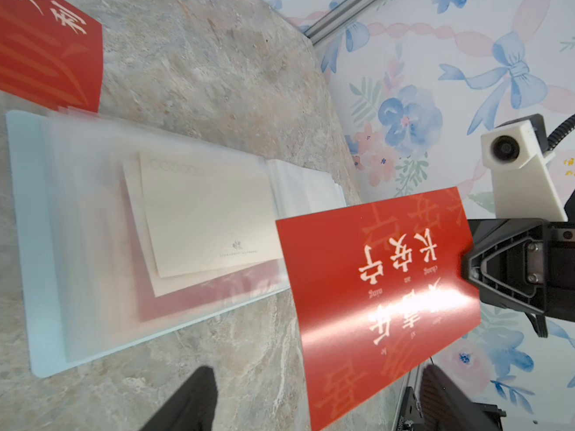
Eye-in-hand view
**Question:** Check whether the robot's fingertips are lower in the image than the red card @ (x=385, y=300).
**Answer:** yes

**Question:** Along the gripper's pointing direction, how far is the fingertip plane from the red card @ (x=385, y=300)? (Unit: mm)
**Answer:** 57

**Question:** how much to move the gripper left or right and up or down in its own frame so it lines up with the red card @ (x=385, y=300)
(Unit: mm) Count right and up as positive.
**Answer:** (35, -23)

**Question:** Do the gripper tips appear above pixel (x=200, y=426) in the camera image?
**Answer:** yes

